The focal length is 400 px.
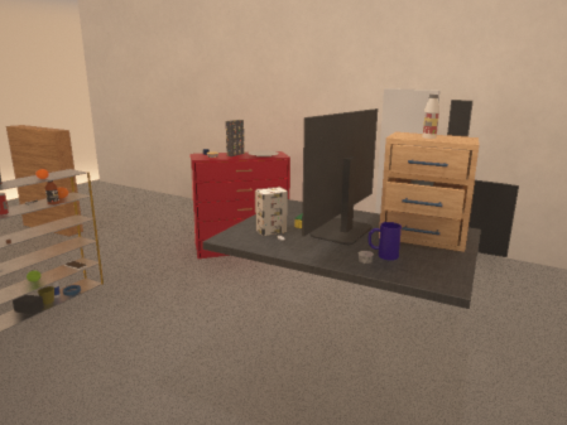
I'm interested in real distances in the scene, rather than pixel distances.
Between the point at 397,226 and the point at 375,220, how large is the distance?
1.134 feet

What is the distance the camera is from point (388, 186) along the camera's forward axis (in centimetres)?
128.1

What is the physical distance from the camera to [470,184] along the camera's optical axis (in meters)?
1.24

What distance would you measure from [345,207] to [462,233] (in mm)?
408

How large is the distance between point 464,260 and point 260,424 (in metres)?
1.17

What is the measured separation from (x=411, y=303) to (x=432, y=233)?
1.58m

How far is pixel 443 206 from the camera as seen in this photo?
122.4 centimetres

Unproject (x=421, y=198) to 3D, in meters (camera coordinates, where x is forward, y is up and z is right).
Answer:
(1.247, 0.043, 0.437)

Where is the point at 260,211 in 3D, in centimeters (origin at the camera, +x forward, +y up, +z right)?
(143.8, 0.5, -7.8)

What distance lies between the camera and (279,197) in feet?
4.71

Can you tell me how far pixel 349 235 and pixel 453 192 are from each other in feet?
1.31

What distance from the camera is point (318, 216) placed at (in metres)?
1.30

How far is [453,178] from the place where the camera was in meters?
1.24

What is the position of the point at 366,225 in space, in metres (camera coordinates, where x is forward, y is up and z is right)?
(1.528, -0.049, 0.319)

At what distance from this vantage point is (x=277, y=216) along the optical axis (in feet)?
4.77

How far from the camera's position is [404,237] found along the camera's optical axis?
137.1cm

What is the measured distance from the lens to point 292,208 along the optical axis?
1.75 m
